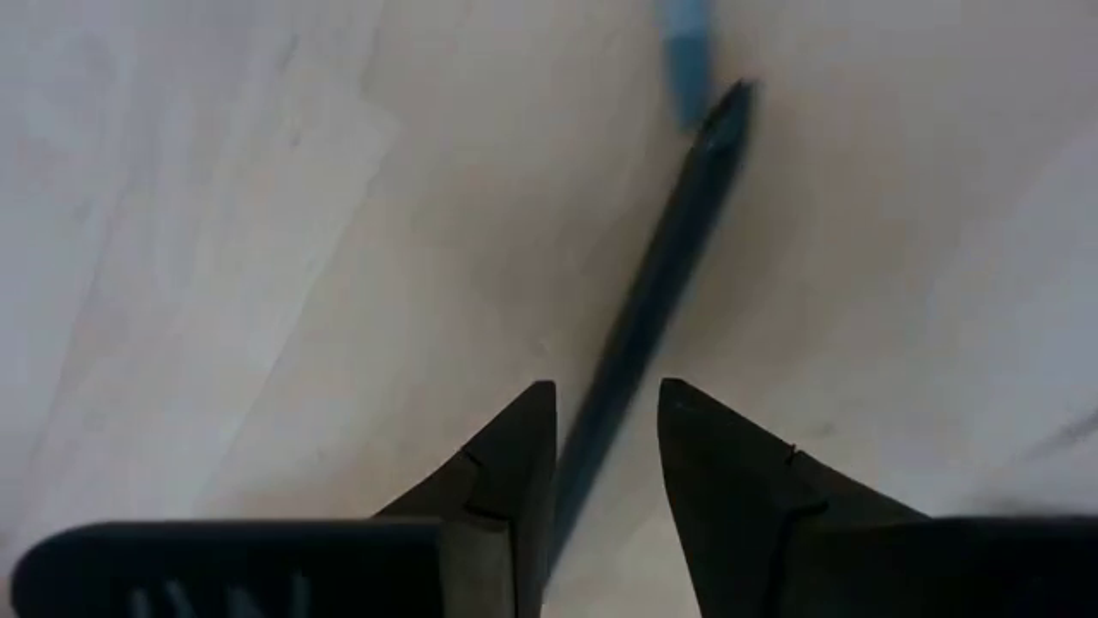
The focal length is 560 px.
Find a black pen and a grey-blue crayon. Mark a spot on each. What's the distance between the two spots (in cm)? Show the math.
Black pen: pixel (661, 258), depth ≈ 12.2 cm
Grey-blue crayon: pixel (685, 54), depth ≈ 10.7 cm
Difference across the image ≈ 3.8 cm
Depth difference = 12.2 - 10.7 = 1.5 cm
Distance = √(difference across the image² + depth difference²) = √(3.8² + 1.5²) = 4.1 cm
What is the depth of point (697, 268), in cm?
12.2
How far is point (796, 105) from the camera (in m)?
0.108
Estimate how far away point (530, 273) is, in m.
0.128
